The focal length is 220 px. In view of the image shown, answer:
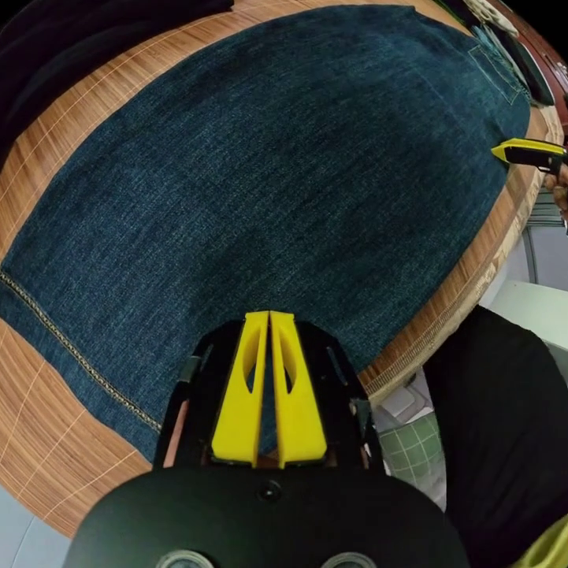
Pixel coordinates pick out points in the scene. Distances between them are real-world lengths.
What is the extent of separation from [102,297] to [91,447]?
0.213 meters

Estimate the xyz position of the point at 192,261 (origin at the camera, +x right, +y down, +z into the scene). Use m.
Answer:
(-0.077, -0.020, 0.180)

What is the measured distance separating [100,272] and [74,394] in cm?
14.0

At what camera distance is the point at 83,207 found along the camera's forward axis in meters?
0.147

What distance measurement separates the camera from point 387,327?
205 millimetres

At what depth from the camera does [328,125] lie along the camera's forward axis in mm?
188

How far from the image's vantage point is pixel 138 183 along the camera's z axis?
162 millimetres

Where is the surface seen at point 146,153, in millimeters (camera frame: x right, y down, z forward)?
(-118, -123, 159)

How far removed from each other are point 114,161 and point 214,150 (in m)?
0.093

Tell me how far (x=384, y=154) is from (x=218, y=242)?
7.34 inches

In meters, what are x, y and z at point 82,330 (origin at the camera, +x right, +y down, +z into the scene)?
(-0.190, 0.036, 0.153)

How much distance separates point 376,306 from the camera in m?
0.203

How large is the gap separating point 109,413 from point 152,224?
0.639 feet

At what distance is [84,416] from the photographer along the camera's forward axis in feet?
0.537

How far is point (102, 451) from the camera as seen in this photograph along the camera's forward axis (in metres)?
0.168

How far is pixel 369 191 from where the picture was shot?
0.198 meters

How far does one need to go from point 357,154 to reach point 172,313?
22.7 cm

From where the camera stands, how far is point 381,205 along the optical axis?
200 mm

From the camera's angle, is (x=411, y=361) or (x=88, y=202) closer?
(x=88, y=202)

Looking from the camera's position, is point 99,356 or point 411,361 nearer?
point 99,356
